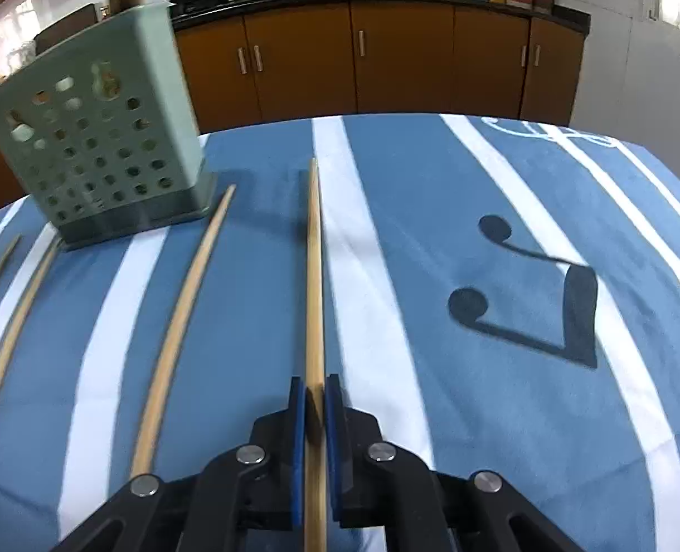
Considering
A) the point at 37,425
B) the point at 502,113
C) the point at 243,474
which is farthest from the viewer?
the point at 502,113

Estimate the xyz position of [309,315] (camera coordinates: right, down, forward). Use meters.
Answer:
(-0.013, 0.017, 0.148)

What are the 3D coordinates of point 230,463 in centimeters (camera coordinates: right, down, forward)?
(-2.4, 4.2, 6.5)

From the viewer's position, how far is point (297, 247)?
0.600 ft

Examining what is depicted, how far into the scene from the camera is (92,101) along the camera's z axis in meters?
0.132

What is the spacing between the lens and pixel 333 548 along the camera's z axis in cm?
8.6

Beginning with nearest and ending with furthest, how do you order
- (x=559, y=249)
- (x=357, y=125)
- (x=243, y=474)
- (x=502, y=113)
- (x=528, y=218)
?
(x=243, y=474)
(x=559, y=249)
(x=528, y=218)
(x=357, y=125)
(x=502, y=113)

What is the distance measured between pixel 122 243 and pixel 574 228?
30.9 centimetres

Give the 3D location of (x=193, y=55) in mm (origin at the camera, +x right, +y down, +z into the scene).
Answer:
(-501, -804, 959)

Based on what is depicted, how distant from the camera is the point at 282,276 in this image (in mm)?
169

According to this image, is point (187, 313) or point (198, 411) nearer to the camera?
point (198, 411)

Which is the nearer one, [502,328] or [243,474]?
[243,474]

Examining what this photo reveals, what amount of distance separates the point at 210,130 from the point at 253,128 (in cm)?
108.1

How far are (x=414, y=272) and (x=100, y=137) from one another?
0.626 feet

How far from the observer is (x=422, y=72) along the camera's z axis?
1.166 m

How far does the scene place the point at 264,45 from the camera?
0.998 m

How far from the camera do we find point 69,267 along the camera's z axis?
7.36 inches

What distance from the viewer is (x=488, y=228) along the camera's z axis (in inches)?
7.55

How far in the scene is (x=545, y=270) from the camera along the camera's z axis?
16.7 centimetres

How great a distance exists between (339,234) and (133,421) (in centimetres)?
14.1

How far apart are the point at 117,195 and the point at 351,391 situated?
185mm

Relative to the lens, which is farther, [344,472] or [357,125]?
[357,125]

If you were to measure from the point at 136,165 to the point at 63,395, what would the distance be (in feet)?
0.449
